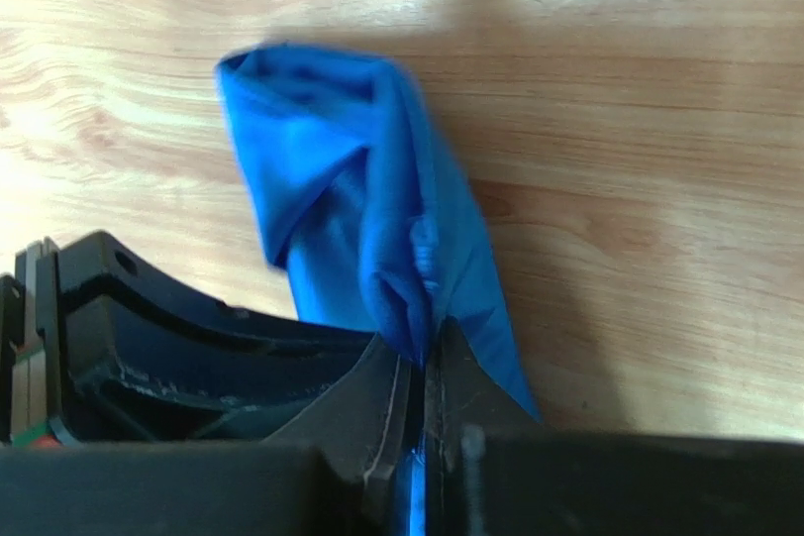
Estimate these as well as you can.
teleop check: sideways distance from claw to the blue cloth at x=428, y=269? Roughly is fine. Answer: 3 millimetres right
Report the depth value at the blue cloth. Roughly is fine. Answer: 137 millimetres
